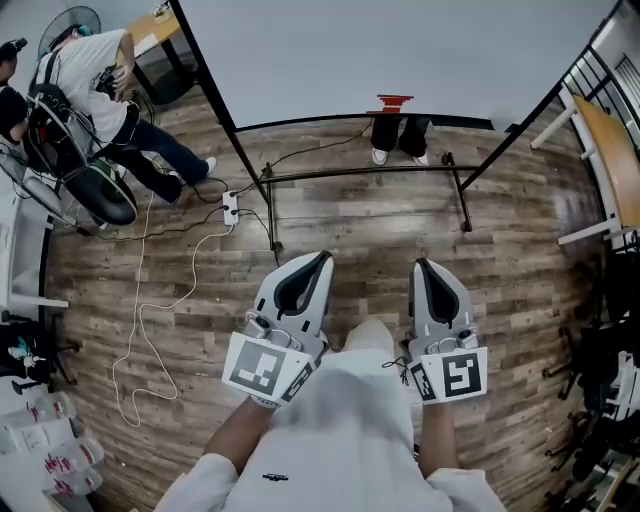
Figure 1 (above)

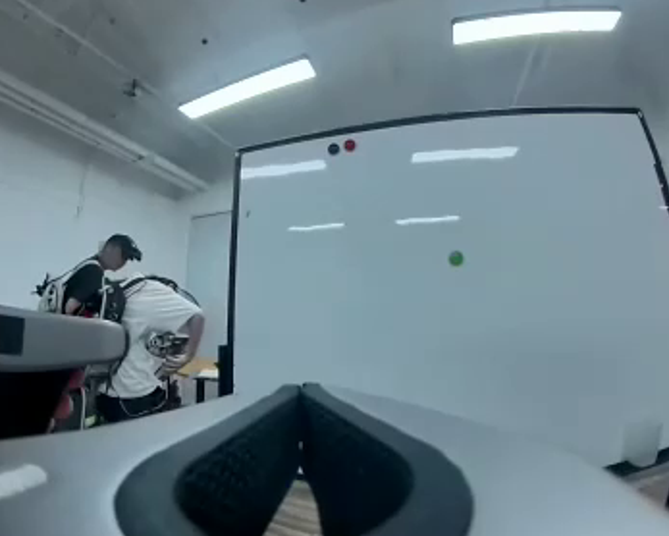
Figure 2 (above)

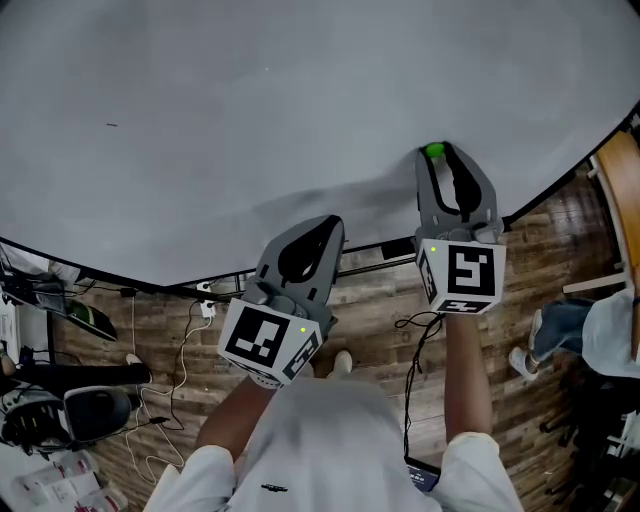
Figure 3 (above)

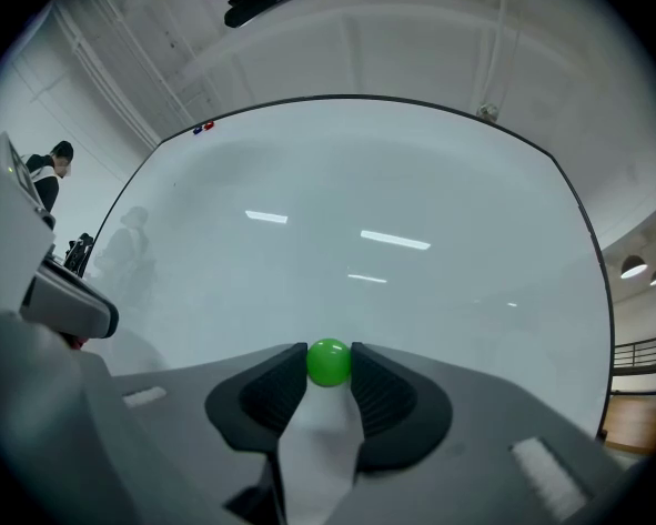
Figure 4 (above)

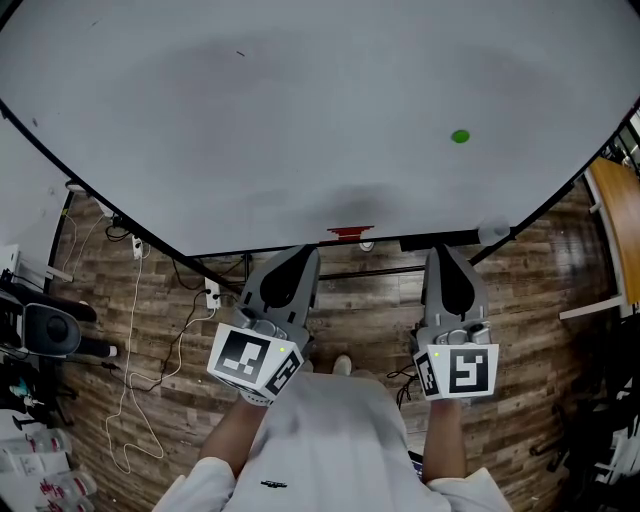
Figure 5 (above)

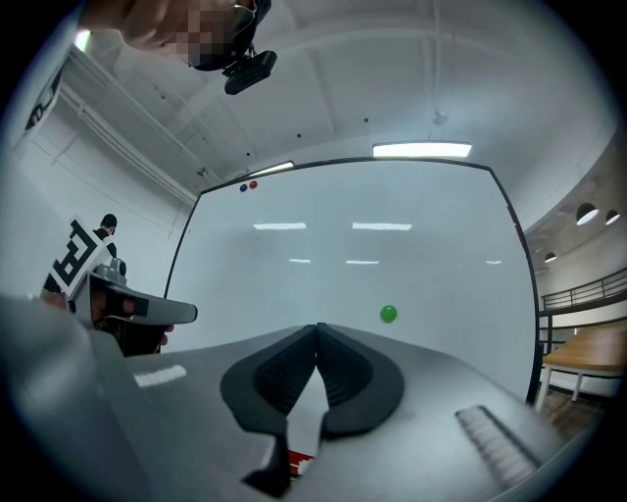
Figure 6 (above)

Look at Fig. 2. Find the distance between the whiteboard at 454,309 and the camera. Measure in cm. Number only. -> 61
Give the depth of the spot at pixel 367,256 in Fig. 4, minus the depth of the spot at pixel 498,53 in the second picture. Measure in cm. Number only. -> -205
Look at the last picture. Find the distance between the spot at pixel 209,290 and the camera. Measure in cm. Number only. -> 36
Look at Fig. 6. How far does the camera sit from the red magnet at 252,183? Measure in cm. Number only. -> 46
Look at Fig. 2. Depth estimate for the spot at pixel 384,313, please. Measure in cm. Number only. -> 63
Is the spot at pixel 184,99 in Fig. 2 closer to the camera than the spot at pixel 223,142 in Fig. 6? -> No
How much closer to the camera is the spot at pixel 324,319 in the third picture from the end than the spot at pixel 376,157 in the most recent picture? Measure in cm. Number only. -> 28
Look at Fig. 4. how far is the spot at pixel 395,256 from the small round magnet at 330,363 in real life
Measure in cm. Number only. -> 9
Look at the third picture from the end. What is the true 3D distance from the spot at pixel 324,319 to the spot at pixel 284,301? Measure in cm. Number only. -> 3
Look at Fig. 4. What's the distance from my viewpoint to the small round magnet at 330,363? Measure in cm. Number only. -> 10
